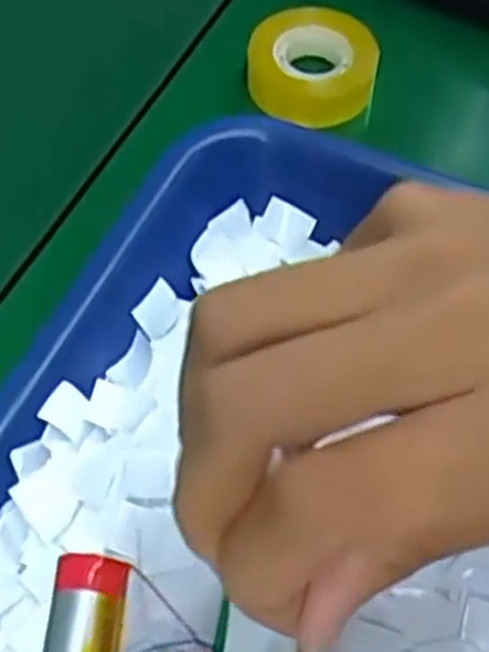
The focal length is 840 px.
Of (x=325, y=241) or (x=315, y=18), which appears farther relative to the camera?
(x=315, y=18)

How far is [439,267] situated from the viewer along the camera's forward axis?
0.522 feet

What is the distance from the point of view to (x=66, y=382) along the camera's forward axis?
10.77 inches

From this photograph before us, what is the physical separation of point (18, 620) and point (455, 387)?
16.6 cm

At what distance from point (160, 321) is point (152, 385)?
2.9 centimetres

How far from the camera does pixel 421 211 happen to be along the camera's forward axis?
17.3 cm

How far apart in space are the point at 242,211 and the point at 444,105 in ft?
0.64

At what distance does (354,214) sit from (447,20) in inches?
6.14

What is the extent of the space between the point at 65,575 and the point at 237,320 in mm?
70

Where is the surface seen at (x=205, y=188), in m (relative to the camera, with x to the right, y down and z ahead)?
(-0.015, -0.054, 0.327)

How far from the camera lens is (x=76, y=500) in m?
0.26

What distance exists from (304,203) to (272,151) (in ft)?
0.08

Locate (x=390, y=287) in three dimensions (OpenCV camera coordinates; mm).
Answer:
(28, -7, 159)

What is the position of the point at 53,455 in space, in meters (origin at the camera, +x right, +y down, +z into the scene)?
(-0.060, 0.041, 0.265)

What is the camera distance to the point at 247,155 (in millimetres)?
326

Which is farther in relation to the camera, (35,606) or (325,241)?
(325,241)

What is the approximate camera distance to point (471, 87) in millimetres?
452

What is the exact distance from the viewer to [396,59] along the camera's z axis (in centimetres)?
45.6

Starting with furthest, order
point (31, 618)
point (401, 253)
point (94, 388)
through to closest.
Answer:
1. point (94, 388)
2. point (31, 618)
3. point (401, 253)

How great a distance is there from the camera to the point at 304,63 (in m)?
0.40

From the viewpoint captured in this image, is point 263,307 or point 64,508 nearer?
point 263,307

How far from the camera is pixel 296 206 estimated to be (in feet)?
1.08

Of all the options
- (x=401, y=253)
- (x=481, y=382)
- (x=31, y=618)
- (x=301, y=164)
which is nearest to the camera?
(x=481, y=382)
